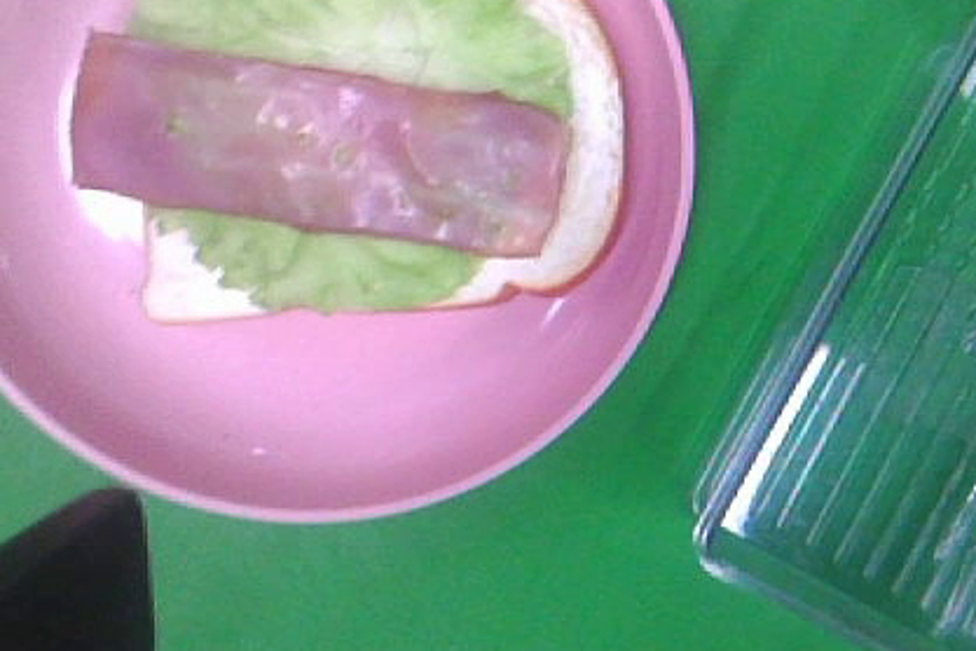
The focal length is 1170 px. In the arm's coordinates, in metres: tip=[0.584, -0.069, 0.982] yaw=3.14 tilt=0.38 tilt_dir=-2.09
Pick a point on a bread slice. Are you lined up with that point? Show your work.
Bread slice: pixel (181, 291)
Where the gripper would land: (432, 356)
Error right in the picture: about -0.067 m
Error up in the picture: about 0.021 m
Picture right, in the arm's axes = (cos(yaw), sin(yaw)) = (cos(3.14), sin(3.14)) = (-1.000, 0.002)
Picture up, in the arm's axes = (-sin(yaw), cos(yaw)) = (-0.002, -1.000)
Move = error right * picture right + error up * picture up = -0.067 * (-1.000, 0.002) + 0.021 * (-0.002, -1.000) = (0.067, -0.021) m
New position = tip + move = (0.584, -0.069) + (0.067, -0.021) = (0.651, -0.090) m
Length of the move = sqrt(0.067^2 + (-0.021)^2) = 0.070 m
Lined up (within 0.02 m)? 0.070 >= 0.02, so no
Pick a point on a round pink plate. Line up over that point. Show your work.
Round pink plate: pixel (296, 415)
Where the gripper would land: (432, 356)
Error right in the picture: about -0.039 m
Error up in the picture: about -0.016 m
Picture right, in the arm's axes = (cos(yaw), sin(yaw)) = (cos(3.14), sin(3.14)) = (-1.000, 0.002)
Picture up, in the arm's axes = (-sin(yaw), cos(yaw)) = (-0.002, -1.000)
Move = error right * picture right + error up * picture up = -0.039 * (-1.000, 0.002) + (-0.016) * (-0.002, -1.000) = (0.039, 0.016) m
New position = tip + move = (0.584, -0.069) + (0.039, 0.016) = (0.623, -0.053) m
Length of the move = sqrt(0.039^2 + 0.016^2) = 0.042 m
Already lined up (within 0.02 m)? 0.042 >= 0.02, so no
